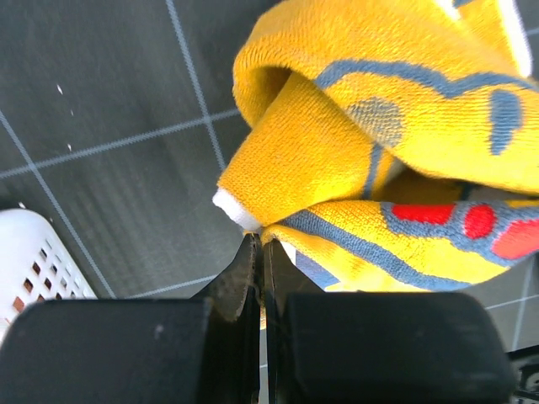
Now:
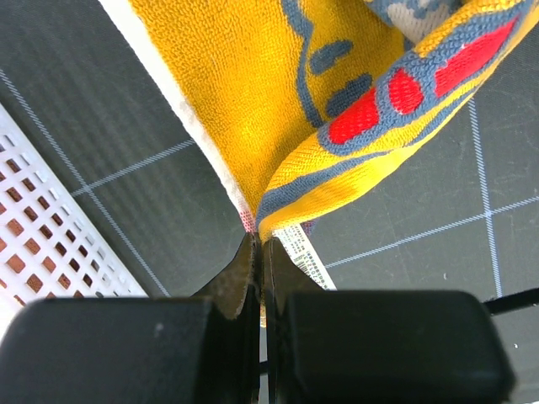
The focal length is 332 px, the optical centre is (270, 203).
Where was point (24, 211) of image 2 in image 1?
hidden
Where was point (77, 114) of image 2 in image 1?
[123, 253]
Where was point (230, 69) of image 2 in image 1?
hidden
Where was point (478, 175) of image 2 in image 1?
hidden
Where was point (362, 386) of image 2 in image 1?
on the gripper
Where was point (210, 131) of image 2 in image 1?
hidden
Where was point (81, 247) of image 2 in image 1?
hidden
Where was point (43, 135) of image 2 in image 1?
[89, 264]
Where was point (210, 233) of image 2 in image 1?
hidden
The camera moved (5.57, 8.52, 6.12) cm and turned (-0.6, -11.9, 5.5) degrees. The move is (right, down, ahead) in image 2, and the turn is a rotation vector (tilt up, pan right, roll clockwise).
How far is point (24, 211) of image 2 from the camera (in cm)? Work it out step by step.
Match in image 1: hidden, so can't triangulate
Depth ~ 14.4 cm
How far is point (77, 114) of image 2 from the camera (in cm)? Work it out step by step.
Match in image 1: (123, 253)
Lens distortion: small
Corrected for the turn = (123, 253) rotated by (0.6, 11.9, -5.5) degrees = (204, 256)
Parallax in y = 256 - 114 = 142 px
Pixels from centre = 256 - 203 = 53 px
Depth = (focal length * move down - pixels from centre * move ahead) / parallax = (332 * 8.52 - 53 * 6.12) / 142 = (2828.64 - 324.36) / 142 = 2504.28 / 142 = 17.6 cm
